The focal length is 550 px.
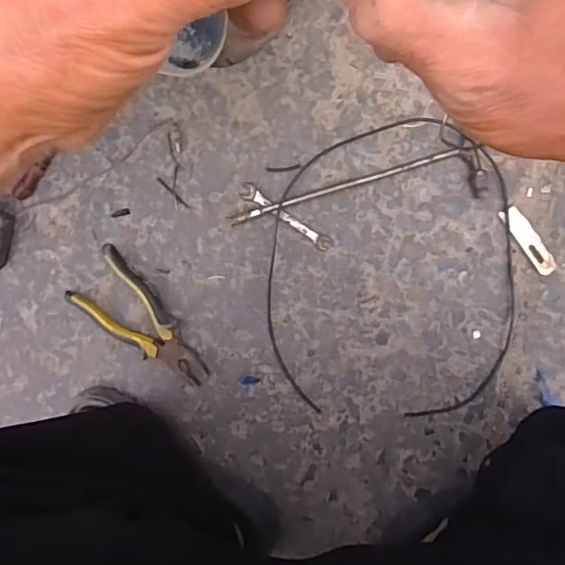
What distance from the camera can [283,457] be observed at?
0.652 m

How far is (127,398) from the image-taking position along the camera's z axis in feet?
2.175

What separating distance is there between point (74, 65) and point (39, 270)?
0.575 metres

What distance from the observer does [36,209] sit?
0.667m

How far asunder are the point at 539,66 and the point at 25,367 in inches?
27.17

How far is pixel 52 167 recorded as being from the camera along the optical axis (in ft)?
2.157

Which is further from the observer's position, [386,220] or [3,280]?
[3,280]

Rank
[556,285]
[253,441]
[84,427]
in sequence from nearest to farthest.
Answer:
[84,427], [556,285], [253,441]

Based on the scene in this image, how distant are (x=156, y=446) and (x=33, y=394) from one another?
0.206 metres

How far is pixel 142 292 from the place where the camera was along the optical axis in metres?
0.636

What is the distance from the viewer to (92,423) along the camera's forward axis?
0.551 metres

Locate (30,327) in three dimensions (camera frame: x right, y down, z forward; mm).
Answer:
(-314, 56, 683)

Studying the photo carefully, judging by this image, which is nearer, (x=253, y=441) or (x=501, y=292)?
(x=501, y=292)

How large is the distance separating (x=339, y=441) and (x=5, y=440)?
14.08 inches

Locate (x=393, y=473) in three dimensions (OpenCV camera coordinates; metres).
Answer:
(0.128, 0.221, 0.633)

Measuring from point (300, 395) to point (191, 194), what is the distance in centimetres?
26.6

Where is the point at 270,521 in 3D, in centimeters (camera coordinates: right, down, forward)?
(-1.4, 28.0, 64.2)

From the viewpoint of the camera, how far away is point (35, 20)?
14.5 centimetres

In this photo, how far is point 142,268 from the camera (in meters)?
0.652

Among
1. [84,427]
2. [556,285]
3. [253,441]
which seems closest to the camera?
[84,427]

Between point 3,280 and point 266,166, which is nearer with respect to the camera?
point 266,166

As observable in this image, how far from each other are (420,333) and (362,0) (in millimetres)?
493

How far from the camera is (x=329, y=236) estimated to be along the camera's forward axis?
2.018 ft
